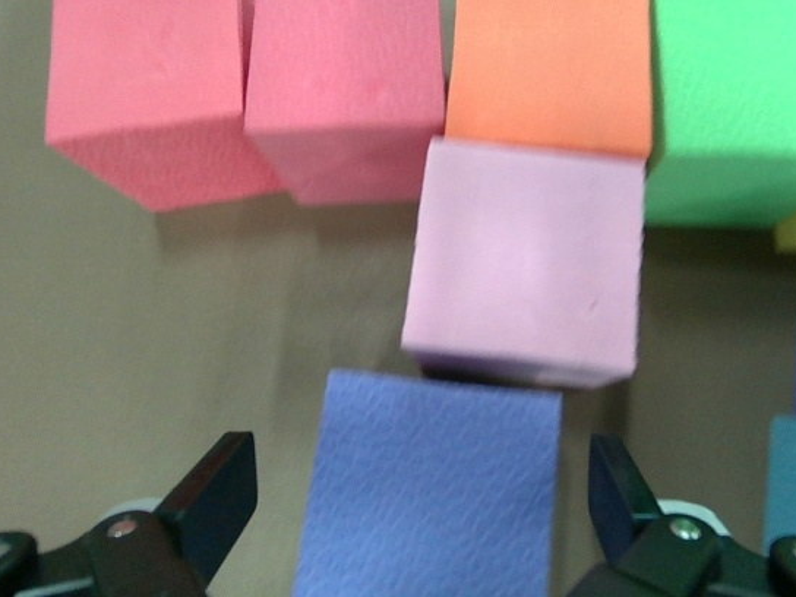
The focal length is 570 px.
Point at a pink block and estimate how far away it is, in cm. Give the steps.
Pixel: (149, 40)
Edge pixels: (48, 101), (245, 73)
Size in the image = sqrt((245 - 48)**2 + (101 - 73)**2) = 199 px
Real size ~ 6.1 cm
Depth = focal length * real size / size in the image = 570 * 6.1 / 199 = 17.5 cm
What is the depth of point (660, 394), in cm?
20.0
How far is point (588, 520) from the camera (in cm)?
19.0
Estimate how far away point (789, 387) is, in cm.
20.0
